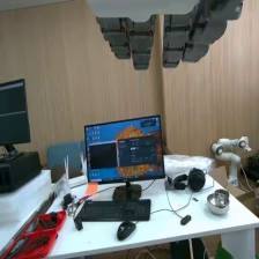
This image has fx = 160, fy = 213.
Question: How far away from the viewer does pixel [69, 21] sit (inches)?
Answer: 104.9 in

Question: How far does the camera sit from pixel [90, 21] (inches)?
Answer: 104.8 in

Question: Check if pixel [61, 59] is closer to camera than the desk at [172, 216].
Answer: No

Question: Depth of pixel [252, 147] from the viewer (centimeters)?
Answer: 274.9 cm

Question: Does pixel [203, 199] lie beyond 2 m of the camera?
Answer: No

